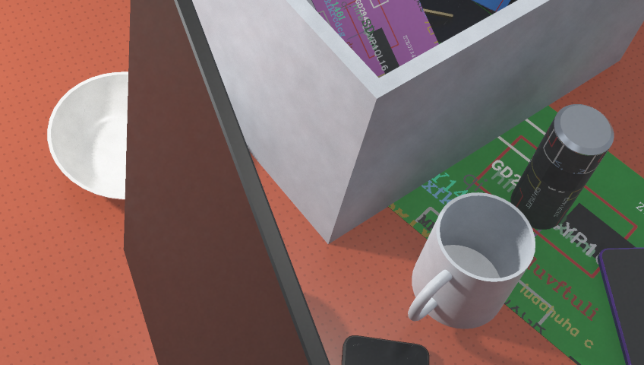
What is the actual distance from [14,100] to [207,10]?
20.8 centimetres

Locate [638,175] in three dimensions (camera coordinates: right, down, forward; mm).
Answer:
(311, -7, 1120)

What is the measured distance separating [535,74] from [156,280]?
0.460m

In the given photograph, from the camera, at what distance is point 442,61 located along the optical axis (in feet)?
2.851

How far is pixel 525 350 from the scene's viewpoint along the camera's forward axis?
3.269 ft

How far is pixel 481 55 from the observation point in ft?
2.998

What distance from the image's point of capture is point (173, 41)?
1.766ft

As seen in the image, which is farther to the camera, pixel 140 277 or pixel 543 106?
pixel 543 106

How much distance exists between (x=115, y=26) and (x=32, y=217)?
227mm

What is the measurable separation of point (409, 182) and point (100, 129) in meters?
0.287

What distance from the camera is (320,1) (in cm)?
104.1

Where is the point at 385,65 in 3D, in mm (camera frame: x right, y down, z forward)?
(58, -107, 1045)

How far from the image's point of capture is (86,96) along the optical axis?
1.039 m

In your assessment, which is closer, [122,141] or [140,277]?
[140,277]

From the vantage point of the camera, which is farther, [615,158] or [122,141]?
[615,158]

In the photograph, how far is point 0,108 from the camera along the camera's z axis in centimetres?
104.4

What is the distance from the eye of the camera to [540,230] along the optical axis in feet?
3.498
